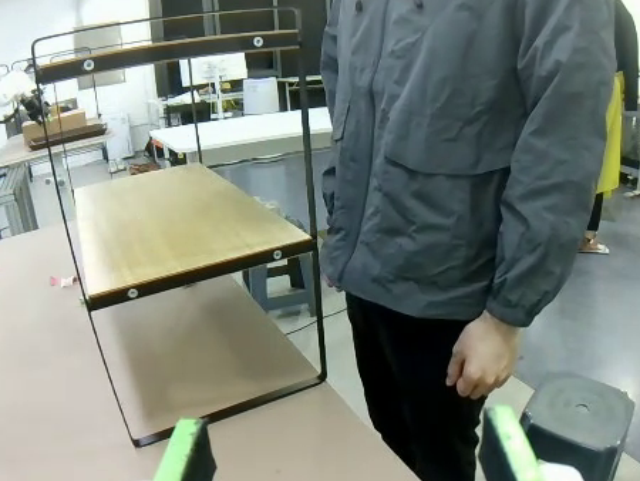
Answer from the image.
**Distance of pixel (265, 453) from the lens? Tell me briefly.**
From the lens, pixel (265, 453) is about 431 mm away.

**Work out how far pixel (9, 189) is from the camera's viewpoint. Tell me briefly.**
Along the camera's viewing axis, pixel (9, 189) is 2098 mm out.

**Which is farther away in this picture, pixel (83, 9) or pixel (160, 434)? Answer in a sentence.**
Of pixel (83, 9) and pixel (160, 434), the more distant from the viewpoint is pixel (83, 9).

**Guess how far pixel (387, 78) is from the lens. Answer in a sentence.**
In this image, the depth of pixel (387, 78) is roughly 603 mm.

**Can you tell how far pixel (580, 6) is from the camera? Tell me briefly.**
By my estimate, pixel (580, 6) is 434 mm from the camera.

